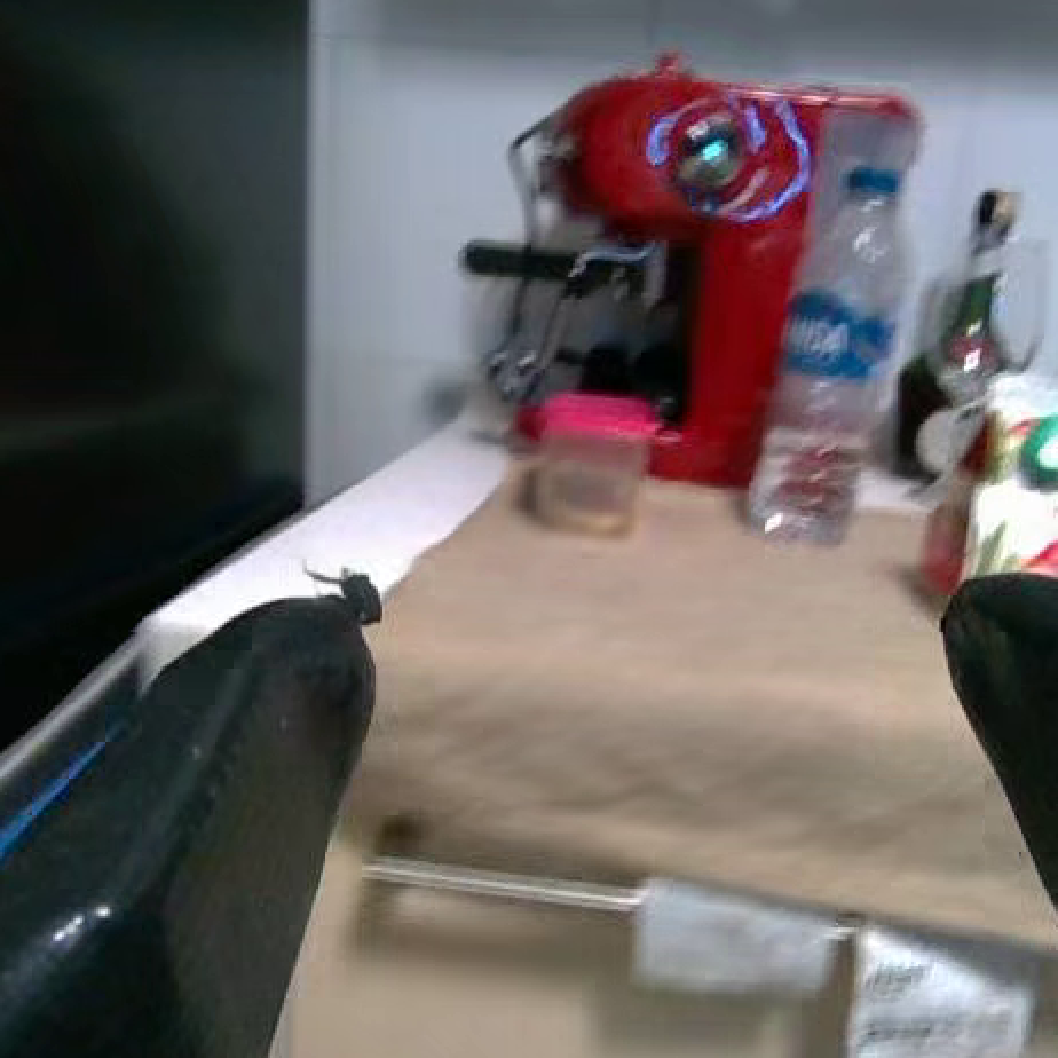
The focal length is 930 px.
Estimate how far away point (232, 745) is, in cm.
6.7
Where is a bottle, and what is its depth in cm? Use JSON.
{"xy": [848, 282], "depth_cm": 47.7}
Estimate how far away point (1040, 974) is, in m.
0.302
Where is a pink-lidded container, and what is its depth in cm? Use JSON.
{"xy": [594, 436], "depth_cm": 47.2}
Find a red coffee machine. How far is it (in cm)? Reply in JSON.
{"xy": [697, 172], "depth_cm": 57.5}
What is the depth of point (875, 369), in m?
0.485
